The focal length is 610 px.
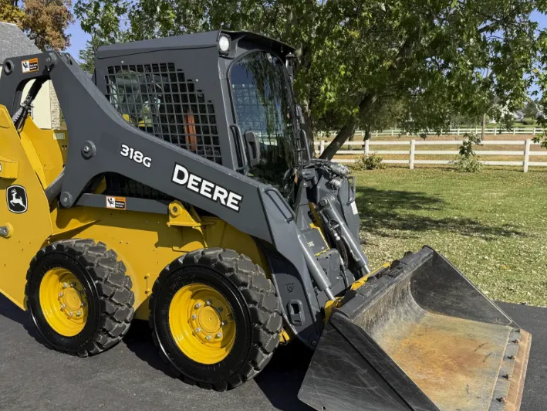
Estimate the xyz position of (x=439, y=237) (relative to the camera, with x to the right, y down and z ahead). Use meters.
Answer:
(2.89, 0.56, 10.58)

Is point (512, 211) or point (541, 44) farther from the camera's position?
point (512, 211)

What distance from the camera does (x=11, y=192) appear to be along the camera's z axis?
5240 millimetres

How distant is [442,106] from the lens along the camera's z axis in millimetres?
9000

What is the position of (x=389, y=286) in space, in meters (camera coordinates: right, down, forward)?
(0.82, 0.57, 4.29)

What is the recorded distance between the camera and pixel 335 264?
189 inches

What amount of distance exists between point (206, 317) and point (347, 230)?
55.1 inches

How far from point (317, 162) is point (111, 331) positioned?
2.17m

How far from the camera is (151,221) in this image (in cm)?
472

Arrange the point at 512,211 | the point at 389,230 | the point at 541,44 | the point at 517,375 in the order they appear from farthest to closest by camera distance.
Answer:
1. the point at 512,211
2. the point at 389,230
3. the point at 541,44
4. the point at 517,375

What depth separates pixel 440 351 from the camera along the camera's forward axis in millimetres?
4516

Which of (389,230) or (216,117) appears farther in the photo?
(389,230)

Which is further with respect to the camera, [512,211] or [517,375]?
[512,211]

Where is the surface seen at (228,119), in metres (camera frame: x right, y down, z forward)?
(-0.32, -0.61, 4.37)

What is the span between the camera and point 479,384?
4032 millimetres

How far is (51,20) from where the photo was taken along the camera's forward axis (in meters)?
42.4

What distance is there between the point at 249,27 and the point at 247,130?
4.56m

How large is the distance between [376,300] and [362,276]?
91 cm

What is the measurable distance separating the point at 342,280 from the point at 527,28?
198 inches

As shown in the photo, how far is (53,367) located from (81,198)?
133 centimetres

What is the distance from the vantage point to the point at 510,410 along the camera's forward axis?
3.75 m

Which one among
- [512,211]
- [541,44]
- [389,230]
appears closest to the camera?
[541,44]

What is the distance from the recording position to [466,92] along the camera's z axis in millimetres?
7913
